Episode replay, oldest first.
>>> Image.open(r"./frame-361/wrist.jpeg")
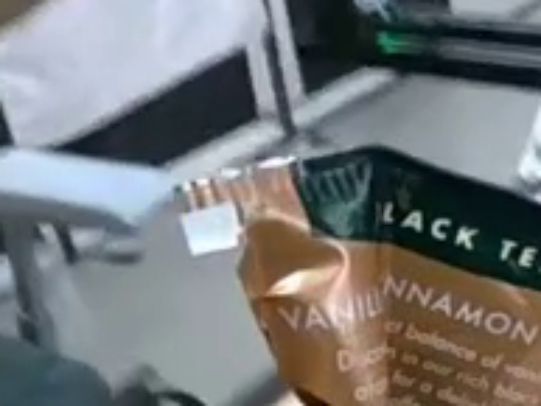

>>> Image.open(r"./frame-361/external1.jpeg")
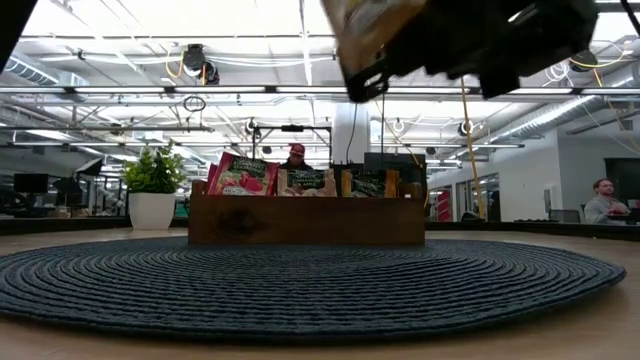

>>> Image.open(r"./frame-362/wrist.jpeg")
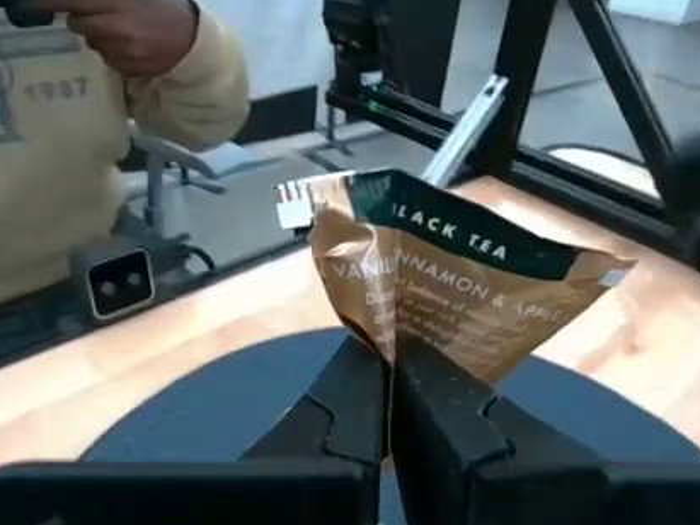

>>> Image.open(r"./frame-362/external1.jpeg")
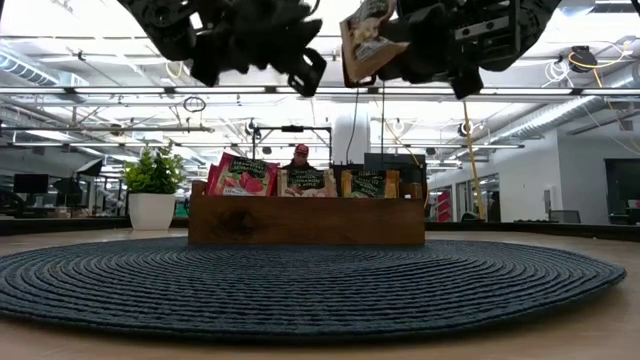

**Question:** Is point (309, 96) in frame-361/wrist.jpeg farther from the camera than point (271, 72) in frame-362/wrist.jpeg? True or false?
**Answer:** true

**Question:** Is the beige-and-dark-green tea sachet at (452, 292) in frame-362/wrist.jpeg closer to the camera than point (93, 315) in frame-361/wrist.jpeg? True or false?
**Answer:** true

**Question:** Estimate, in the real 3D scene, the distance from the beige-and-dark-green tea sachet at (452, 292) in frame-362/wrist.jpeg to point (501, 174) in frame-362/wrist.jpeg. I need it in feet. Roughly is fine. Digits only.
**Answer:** 2

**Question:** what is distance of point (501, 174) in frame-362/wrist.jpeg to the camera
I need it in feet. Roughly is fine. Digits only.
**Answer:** 2

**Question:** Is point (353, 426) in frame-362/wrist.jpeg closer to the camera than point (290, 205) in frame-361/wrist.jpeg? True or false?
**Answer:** true

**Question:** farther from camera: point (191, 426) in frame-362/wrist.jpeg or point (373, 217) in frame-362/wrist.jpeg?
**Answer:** point (191, 426) in frame-362/wrist.jpeg

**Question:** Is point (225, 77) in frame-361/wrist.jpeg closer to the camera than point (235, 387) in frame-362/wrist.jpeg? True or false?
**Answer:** false

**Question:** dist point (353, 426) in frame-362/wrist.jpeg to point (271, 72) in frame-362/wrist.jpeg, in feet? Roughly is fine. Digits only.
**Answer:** 8

